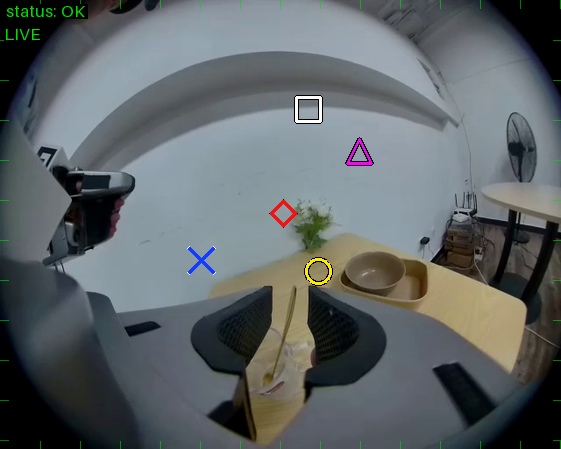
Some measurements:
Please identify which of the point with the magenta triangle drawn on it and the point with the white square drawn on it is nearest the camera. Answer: The point with the white square drawn on it
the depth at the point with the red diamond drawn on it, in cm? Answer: 50.8 cm
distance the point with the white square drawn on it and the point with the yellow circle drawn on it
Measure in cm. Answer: 65.2 cm
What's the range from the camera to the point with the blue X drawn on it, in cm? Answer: 46.9 cm
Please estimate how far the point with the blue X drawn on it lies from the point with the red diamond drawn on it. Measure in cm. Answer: 37.7 cm
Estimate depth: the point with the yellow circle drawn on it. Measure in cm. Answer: 41.2 cm
